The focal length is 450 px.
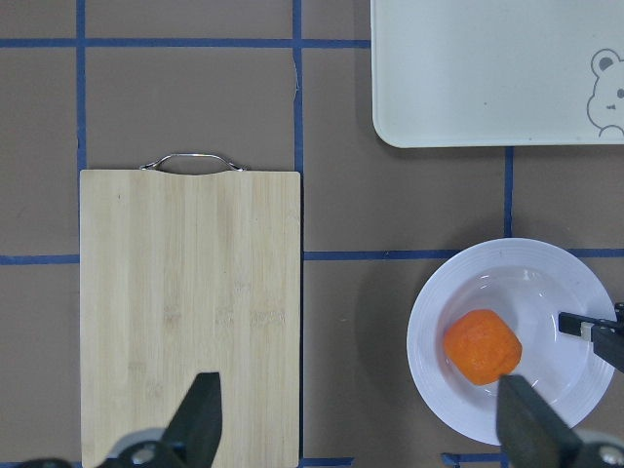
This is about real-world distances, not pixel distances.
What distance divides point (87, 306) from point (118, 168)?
157 mm

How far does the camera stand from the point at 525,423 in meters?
0.126

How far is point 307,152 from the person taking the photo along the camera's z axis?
1.667 ft

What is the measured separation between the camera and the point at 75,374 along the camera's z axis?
0.507m

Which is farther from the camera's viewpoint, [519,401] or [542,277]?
[542,277]

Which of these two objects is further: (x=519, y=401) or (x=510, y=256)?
(x=510, y=256)

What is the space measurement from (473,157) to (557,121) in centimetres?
10.4

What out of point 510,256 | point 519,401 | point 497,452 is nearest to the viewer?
point 519,401

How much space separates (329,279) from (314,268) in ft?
0.068

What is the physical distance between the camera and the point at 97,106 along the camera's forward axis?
19.69 inches

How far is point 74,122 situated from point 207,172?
0.512ft

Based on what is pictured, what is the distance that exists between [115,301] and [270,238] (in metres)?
0.184

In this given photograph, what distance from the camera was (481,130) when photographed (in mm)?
511

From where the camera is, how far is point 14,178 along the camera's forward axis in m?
0.500

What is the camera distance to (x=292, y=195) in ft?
1.647

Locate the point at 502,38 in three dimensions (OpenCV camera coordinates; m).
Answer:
(0.212, -0.222, 0.508)

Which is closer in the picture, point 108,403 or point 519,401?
point 519,401

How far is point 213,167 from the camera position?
19.85 inches

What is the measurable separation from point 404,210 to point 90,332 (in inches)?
14.78

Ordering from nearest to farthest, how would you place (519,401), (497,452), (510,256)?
1. (519,401)
2. (510,256)
3. (497,452)

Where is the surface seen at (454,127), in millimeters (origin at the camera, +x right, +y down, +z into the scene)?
(158, -123, 510)

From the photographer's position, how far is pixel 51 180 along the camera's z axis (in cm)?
50.1

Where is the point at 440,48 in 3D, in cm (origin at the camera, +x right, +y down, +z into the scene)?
(14.1, -21.0, 50.6)
